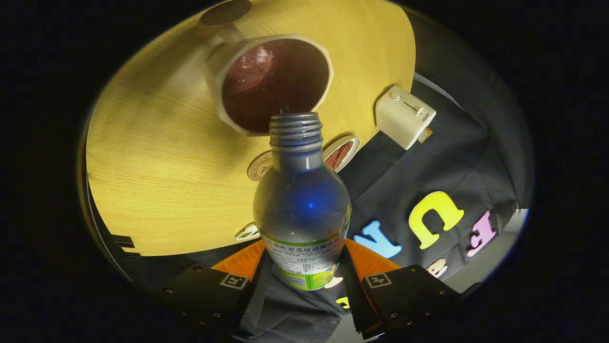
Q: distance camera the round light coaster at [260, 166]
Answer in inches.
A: That's 13.5 inches.
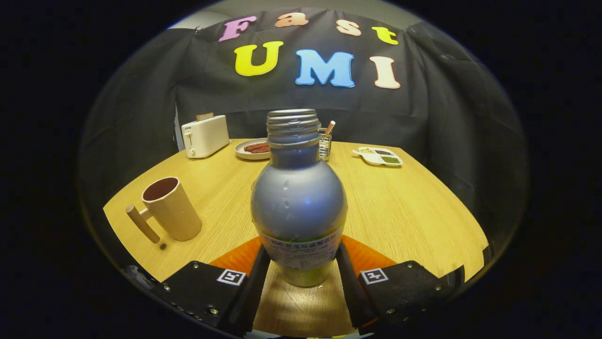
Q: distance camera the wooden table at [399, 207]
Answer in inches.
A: That's 10.7 inches.
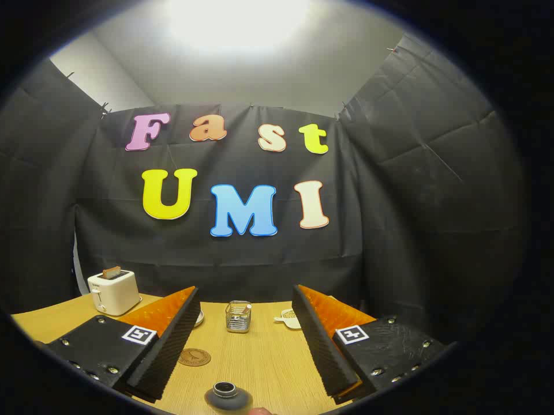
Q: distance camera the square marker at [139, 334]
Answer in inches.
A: That's 2.0 inches.
